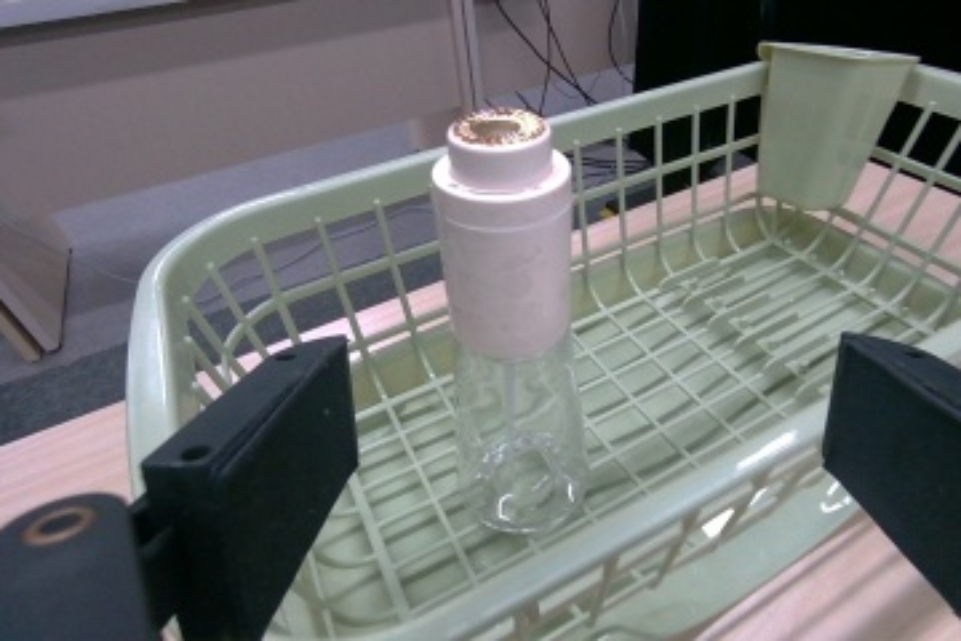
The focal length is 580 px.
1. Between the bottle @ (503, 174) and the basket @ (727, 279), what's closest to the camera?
the bottle
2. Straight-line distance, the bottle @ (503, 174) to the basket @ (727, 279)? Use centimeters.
27.3 cm
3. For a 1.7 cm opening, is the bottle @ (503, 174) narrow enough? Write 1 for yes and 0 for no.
0
